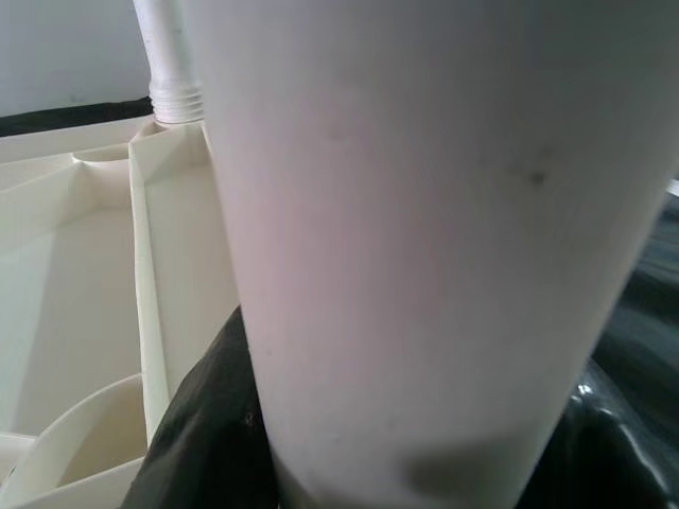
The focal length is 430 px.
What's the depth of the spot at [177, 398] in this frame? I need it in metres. 0.063
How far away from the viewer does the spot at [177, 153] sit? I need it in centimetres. 32.2
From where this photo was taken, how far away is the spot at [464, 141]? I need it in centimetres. 4.6
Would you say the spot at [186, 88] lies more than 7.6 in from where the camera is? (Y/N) Y.
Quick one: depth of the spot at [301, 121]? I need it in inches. 1.9
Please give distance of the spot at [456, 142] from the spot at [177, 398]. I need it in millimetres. 52
